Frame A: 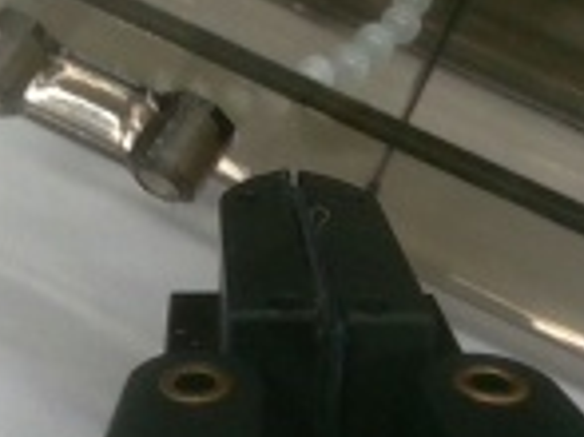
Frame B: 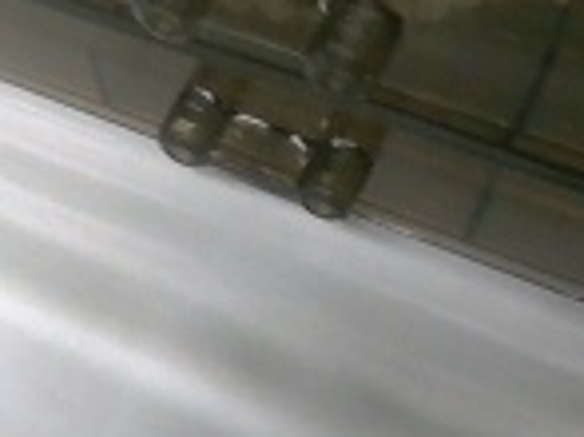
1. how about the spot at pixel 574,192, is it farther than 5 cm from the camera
Yes
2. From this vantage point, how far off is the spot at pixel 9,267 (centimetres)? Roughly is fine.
16
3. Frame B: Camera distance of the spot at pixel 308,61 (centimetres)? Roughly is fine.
11
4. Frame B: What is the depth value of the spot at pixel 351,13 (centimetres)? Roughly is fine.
11
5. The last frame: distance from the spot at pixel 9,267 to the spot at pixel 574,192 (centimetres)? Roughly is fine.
10
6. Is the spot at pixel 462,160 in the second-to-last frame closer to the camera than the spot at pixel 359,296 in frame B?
Yes
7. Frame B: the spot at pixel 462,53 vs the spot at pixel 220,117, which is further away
spot at pixel 220,117
